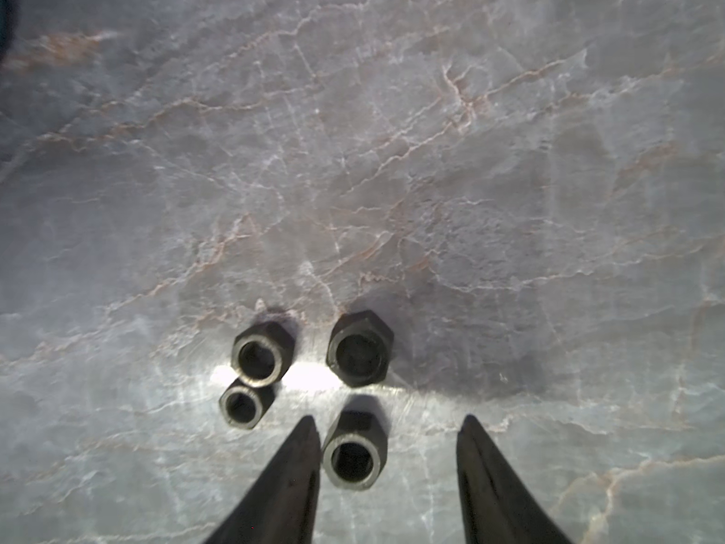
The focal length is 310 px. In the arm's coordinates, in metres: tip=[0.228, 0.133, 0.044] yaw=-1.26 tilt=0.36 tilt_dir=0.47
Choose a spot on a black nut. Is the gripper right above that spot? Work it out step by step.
Black nut: at (353, 452)
Spot straight below the gripper: (389, 384)
Gap right in the picture ≈ -0.014 m
Gap up in the picture ≈ -0.025 m
Picture right, in the arm's axes = (cos(yaw), sin(yaw)) = (cos(-1.26), sin(-1.26)) = (0.306, -0.952)
Picture up, in the arm's axes = (-sin(yaw), cos(yaw)) = (0.952, 0.306)
Move = gap right * picture right + gap up * picture up = -0.014 * (0.306, -0.952) + (-0.025) * (0.952, 0.306) = (-0.028, 0.006) m
Goal = tip + move = (0.228, 0.133) + (-0.028, 0.006) = (0.200, 0.139) m
Distance to move = sqrt((-0.028)^2 + 0.006^2) = 0.029 m
Lined up (within 0.02 m)? 0.029 >= 0.02, so no
